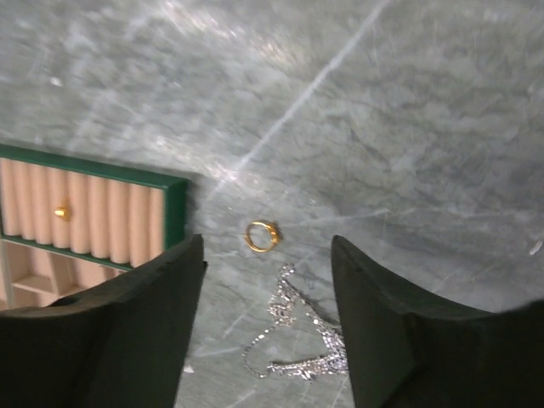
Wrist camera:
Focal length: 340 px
the point at (220, 150) depth from viewpoint: 22.0 cm
measured depth of the point at (409, 99): 18.4 cm
the point at (237, 270) vs the point at (353, 116) closest: the point at (353, 116)
the point at (77, 143) z distance from camera: 24.7 cm
3D distance between the point at (237, 270) and the point at (245, 346): 6.4 cm
depth to the point at (393, 117): 18.8 cm
camera-to-point at (245, 346) distance: 25.5 cm
